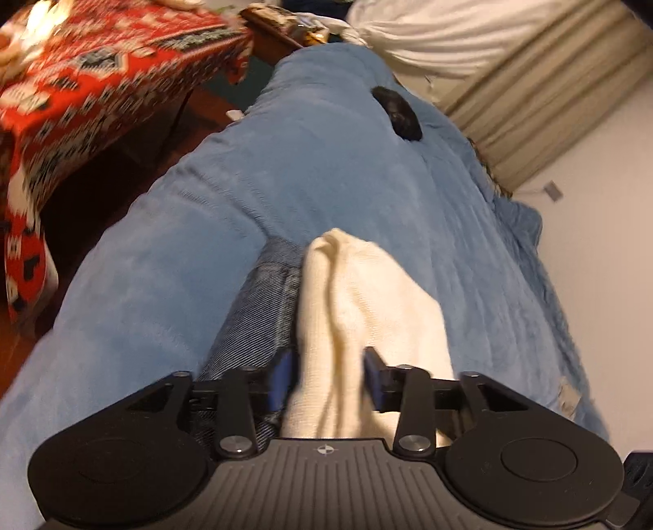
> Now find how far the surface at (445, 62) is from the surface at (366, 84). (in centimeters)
73.3 cm
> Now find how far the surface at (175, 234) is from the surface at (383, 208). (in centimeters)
32.3 cm
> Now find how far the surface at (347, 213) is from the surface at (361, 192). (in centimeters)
8.1 cm
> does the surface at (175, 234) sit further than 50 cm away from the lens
No
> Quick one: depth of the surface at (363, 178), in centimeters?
46.6 cm
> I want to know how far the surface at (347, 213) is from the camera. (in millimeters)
372 mm
